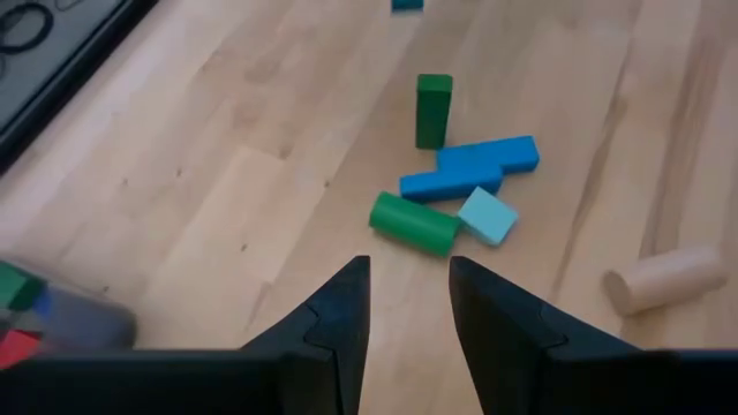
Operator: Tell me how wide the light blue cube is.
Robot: 1.5 inches
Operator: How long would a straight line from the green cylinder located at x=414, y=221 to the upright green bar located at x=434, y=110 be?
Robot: 3.2 inches
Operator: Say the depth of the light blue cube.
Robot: 10.6 inches
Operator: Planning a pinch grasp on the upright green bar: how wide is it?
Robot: 0.9 inches
